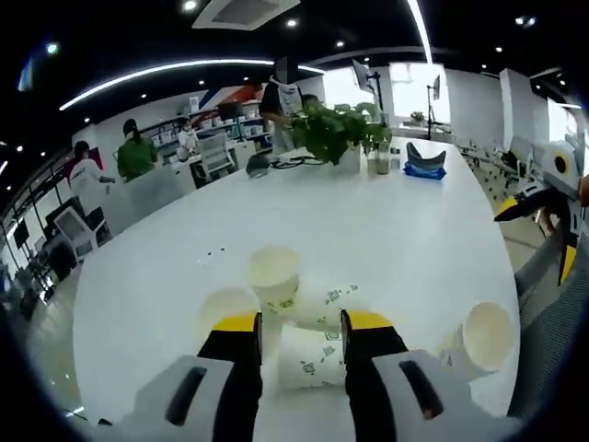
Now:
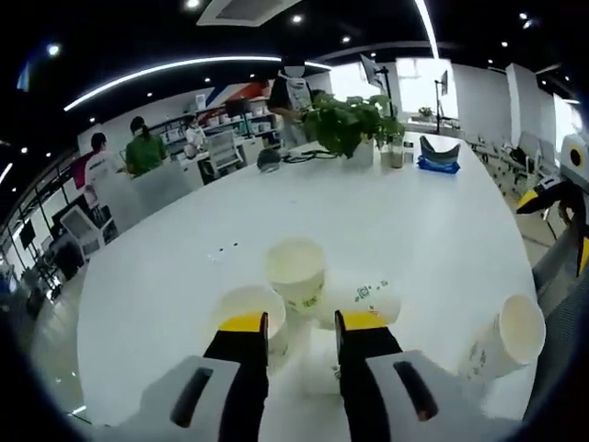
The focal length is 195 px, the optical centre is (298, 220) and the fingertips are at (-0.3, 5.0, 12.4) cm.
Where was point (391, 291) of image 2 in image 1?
[360, 295]
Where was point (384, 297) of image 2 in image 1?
[353, 301]
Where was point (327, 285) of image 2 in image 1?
[301, 289]
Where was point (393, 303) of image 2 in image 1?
[362, 306]
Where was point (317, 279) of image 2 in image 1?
[292, 283]
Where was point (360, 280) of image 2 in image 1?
[331, 284]
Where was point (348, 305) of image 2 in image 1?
[319, 307]
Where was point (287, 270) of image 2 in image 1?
[269, 273]
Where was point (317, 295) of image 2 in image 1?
[293, 297]
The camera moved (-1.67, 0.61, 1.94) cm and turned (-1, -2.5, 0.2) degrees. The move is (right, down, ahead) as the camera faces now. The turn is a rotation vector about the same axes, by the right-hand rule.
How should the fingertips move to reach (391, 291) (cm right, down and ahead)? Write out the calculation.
In image 1: (360, 295)
Lens distortion: too large to triangulate
Depth by eye ≈ 18.1 cm
Right of the camera ≈ 9.9 cm
Down from the camera ≈ 7.6 cm
Offset = (right, down, depth) - fingertips = (9.9, 7.6, 18.1) - (-0.3, 5.0, 12.4) = (10.2, 2.6, 5.7) cm
Between the fingers? no
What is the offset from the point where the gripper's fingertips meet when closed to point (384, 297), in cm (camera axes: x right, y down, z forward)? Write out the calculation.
In image 1: (353, 301)
Lens distortion: too large to triangulate
Depth by eye ≈ 17.6 cm
Right of the camera ≈ 8.8 cm
Down from the camera ≈ 8.0 cm
Offset = (right, down, depth) - fingertips = (8.8, 8.0, 17.6) - (-0.3, 5.0, 12.4) = (9.1, 3.0, 5.2) cm
Between the fingers? no
